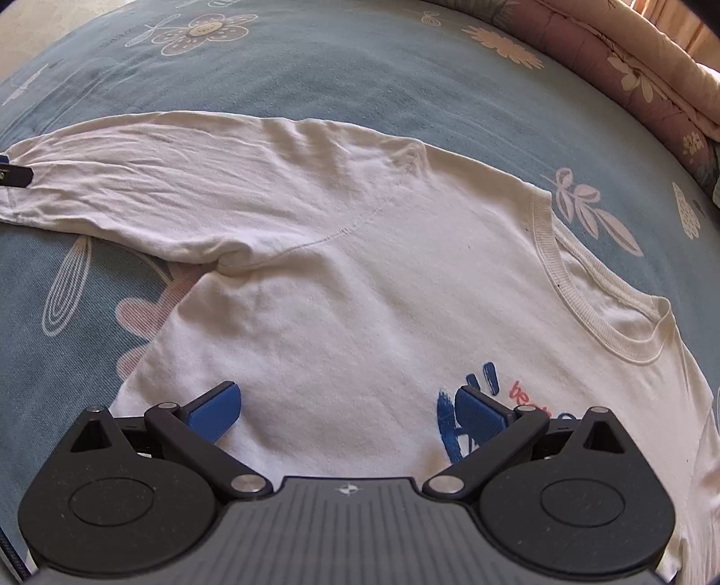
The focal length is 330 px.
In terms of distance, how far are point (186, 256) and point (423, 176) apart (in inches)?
6.60

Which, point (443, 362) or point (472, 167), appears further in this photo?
point (472, 167)

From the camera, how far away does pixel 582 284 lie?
20.1 cm

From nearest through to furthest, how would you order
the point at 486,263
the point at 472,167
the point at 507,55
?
1. the point at 486,263
2. the point at 472,167
3. the point at 507,55

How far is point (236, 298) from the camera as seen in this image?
0.167 metres

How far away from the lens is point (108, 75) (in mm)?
274

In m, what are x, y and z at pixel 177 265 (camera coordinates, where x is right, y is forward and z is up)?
(-0.101, 0.179, 0.026)

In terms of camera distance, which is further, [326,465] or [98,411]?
[326,465]

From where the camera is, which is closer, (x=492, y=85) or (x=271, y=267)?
(x=271, y=267)

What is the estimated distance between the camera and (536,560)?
0.033 metres

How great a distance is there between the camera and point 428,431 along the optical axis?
0.155 m

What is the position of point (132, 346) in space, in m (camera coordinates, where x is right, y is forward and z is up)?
(-0.120, 0.157, -0.020)

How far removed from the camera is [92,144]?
0.210m

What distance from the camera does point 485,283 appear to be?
0.192 m

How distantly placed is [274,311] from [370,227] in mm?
78

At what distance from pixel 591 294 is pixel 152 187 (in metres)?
0.326

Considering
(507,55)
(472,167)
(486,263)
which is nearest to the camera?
(486,263)

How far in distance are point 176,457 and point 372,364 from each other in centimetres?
11.3

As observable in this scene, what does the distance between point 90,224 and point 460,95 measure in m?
0.360

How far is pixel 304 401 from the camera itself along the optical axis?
0.156 metres

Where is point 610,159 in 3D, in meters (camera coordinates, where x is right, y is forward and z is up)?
(0.318, 0.284, 0.183)

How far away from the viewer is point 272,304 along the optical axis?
0.174 meters

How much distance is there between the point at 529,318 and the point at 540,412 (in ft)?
0.392
